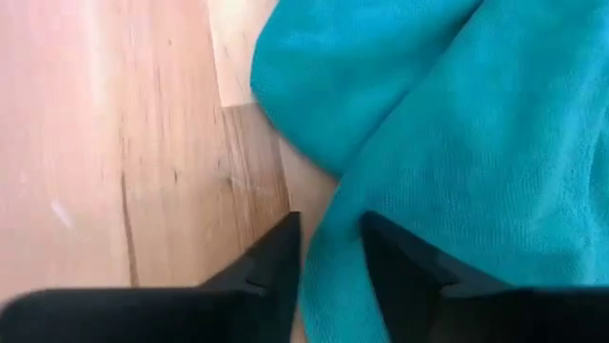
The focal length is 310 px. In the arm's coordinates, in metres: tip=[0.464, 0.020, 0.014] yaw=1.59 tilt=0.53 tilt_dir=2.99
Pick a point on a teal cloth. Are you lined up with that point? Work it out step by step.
Teal cloth: at (436, 96)
Where the gripper would land: (335, 227)
Offset right in the picture ≈ 0.035 m
Offset up in the picture ≈ 0.046 m
Picture right, in the arm's axes = (cos(yaw), sin(yaw)) = (cos(1.59), sin(1.59)) = (-0.019, 1.000)
Picture up, in the arm's axes = (-sin(yaw), cos(yaw)) = (-1.000, -0.019)
Move = offset right × picture right + offset up × picture up = 0.035 × (-0.019, 1.000) + 0.046 × (-1.000, -0.019) = (-0.047, 0.034) m
Goal = tip + move = (0.464, 0.020) + (-0.047, 0.034) = (0.417, 0.054) m
Distance to move = √((-0.047)² + 0.034²) = 0.058 m
Lined up (within 0.02 m)? 0.058 ≥ 0.02, so no
